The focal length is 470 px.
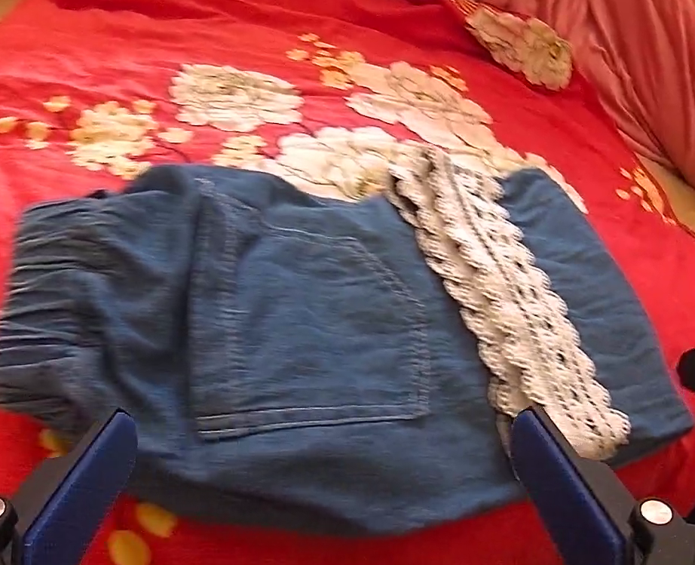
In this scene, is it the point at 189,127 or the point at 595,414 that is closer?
the point at 595,414

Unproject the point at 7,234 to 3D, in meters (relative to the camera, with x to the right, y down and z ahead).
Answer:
(-0.171, -0.025, 0.189)

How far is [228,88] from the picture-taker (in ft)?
1.19

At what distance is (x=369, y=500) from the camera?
150 millimetres

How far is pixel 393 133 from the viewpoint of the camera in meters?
0.38

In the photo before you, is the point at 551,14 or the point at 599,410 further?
the point at 551,14

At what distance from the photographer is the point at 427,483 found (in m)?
0.16

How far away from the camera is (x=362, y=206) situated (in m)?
0.26

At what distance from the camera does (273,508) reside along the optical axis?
13.7 cm

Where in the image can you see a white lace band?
[510,304]

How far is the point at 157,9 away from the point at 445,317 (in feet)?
1.55

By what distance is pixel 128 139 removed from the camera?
28.9 cm

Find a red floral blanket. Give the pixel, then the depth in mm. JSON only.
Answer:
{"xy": [171, 55], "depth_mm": 376}

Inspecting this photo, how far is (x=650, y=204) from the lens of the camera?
46.8 cm

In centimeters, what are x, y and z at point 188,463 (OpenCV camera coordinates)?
(-4.7, 5.5, 12.7)

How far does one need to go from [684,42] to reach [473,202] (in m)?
0.58

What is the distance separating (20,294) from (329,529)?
13.4cm

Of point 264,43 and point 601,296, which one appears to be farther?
point 264,43

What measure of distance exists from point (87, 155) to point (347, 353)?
213 millimetres
